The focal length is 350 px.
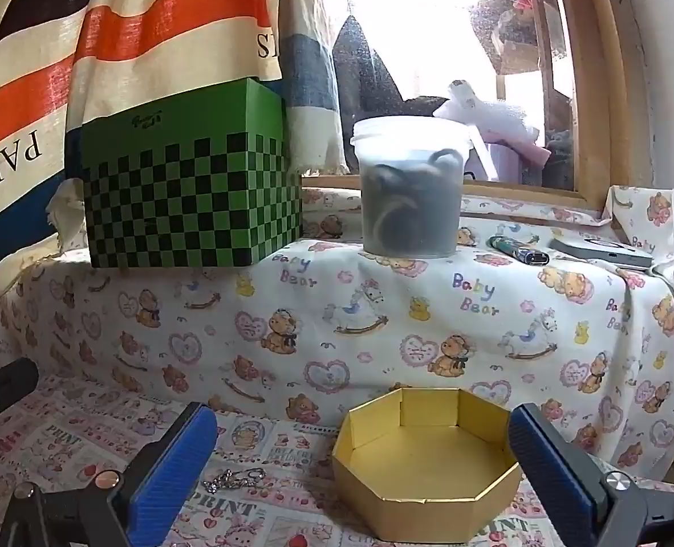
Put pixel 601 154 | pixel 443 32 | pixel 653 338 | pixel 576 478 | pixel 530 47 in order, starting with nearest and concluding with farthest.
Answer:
1. pixel 576 478
2. pixel 653 338
3. pixel 601 154
4. pixel 443 32
5. pixel 530 47

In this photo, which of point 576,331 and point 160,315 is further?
point 160,315

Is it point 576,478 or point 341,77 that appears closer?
point 576,478

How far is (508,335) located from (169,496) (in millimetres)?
236

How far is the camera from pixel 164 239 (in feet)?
0.815

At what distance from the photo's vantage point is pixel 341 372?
0.883ft

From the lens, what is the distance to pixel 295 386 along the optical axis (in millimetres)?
280

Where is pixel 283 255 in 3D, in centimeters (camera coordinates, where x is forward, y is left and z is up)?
(26.6, 4.1, 1.4)

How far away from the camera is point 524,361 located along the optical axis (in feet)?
0.773

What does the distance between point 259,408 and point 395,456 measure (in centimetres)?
13.1

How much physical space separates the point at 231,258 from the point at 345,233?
144mm

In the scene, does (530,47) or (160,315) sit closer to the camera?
(160,315)

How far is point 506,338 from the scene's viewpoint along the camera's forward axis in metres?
0.233

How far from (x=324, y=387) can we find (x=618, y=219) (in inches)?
14.01

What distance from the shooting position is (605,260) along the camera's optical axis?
0.753ft

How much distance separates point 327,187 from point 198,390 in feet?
0.821

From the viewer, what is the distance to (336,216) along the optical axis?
1.172ft

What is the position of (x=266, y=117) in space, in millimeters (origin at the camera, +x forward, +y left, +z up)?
(244, 55, 119)

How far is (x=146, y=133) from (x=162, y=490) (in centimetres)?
25.2

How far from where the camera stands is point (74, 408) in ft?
0.892

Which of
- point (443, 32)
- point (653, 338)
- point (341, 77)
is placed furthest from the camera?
point (443, 32)

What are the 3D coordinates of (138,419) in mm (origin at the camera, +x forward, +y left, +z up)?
(271, 191, -131)

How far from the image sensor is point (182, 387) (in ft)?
1.000
